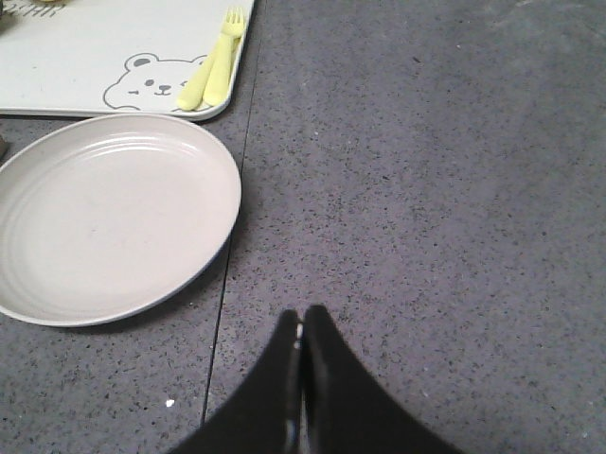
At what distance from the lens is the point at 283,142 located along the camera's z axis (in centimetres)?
42.2

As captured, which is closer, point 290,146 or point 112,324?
point 112,324

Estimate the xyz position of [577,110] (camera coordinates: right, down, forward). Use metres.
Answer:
(0.259, -0.099, 0.440)

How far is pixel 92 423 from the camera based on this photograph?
0.277 m

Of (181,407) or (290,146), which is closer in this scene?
(181,407)

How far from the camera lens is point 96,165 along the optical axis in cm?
40.4

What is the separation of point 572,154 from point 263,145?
0.878 feet

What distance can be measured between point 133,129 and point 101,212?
8.3 cm

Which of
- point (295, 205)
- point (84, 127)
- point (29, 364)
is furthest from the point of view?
point (84, 127)

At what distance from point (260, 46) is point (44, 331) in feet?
1.160

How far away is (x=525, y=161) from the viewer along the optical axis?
401 millimetres

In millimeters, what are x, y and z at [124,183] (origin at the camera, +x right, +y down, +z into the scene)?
(-147, -27, 392)

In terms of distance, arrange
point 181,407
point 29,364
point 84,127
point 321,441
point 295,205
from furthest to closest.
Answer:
1. point 84,127
2. point 295,205
3. point 29,364
4. point 181,407
5. point 321,441

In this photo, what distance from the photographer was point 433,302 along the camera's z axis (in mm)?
320

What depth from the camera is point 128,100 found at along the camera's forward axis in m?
0.457

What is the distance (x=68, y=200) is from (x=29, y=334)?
11.4 centimetres

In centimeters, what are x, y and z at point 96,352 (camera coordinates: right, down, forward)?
(-13.2, 8.8, 30.5)

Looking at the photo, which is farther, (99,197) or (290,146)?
(290,146)

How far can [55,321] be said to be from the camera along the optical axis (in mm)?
288

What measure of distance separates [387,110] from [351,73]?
0.066 m

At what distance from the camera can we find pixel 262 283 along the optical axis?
1.091 ft

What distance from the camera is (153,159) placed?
15.97 inches

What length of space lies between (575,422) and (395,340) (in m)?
0.109
